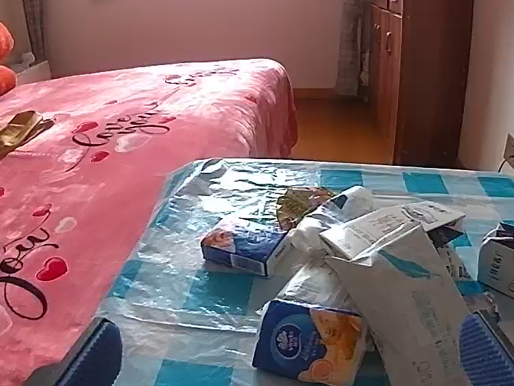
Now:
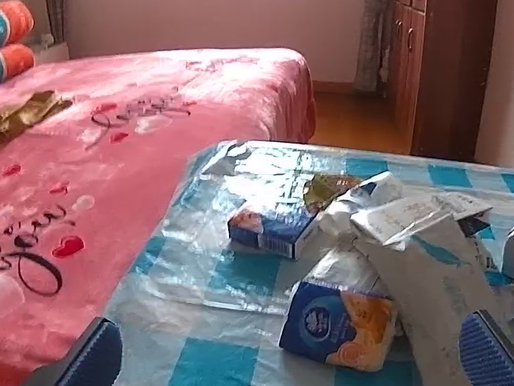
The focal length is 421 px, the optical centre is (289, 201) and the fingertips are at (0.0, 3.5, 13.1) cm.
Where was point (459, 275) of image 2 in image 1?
[429, 288]
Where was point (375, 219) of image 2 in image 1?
[344, 234]
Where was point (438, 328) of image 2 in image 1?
[407, 343]
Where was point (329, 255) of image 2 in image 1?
[301, 272]
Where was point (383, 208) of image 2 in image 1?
[353, 223]
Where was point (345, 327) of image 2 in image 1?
[315, 345]
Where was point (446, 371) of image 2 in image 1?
[418, 385]
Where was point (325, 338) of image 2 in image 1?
[296, 357]
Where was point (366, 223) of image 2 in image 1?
[336, 239]
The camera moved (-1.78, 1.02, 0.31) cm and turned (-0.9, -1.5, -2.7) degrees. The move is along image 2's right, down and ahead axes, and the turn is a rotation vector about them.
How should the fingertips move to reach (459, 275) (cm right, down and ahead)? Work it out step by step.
In image 1: (429, 288)
Lens distortion: too large to triangulate
Depth by eye ≈ 29.2 cm
Right of the camera ≈ 12.7 cm
Down from the camera ≈ 5.6 cm
Offset = (right, down, depth) - fingertips = (12.7, 5.6, 29.2) - (0.0, 3.5, 13.1) = (12.7, 2.1, 16.1) cm
Would closing now pinch that exact spot? no
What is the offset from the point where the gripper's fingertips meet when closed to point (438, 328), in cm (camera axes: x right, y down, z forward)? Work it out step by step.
In image 1: (407, 343)
Lens distortion: too large to triangulate
Depth by eye ≈ 26.5 cm
Right of the camera ≈ 10.2 cm
Down from the camera ≈ 8.7 cm
Offset = (right, down, depth) - fingertips = (10.2, 8.7, 26.5) - (0.0, 3.5, 13.1) = (10.2, 5.2, 13.4) cm
Would closing now pinch that exact spot? no
